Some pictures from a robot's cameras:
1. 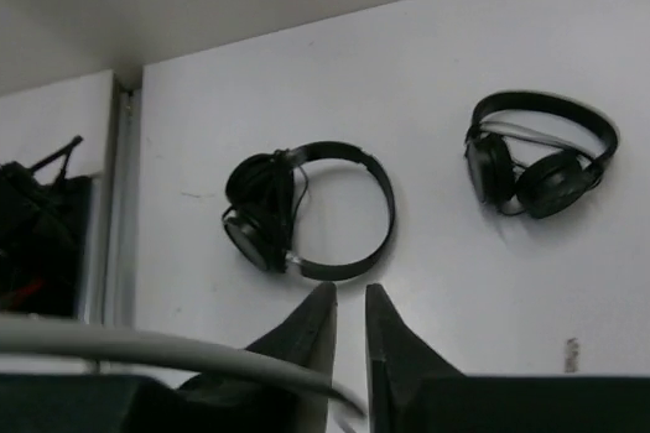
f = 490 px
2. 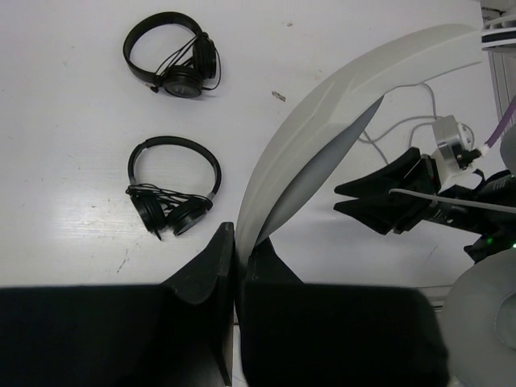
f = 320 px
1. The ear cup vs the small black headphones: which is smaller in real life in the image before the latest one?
ear cup
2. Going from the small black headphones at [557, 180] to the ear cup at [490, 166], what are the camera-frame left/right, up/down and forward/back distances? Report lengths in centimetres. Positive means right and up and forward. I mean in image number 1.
-5.5, 1.5, 2.1
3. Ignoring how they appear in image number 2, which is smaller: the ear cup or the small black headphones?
ear cup
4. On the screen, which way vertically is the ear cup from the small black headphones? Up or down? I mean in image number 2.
down
